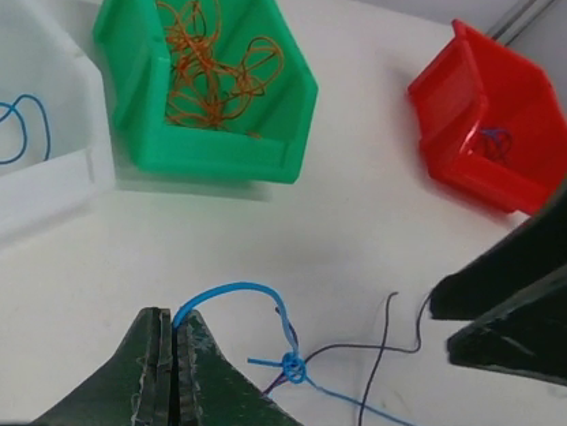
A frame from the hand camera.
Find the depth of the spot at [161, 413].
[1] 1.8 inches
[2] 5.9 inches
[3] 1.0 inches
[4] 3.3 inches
4
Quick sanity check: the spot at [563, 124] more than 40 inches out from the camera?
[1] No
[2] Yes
1
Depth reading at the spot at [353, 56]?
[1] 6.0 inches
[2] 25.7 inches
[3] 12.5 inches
2
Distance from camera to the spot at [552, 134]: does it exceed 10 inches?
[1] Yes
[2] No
1
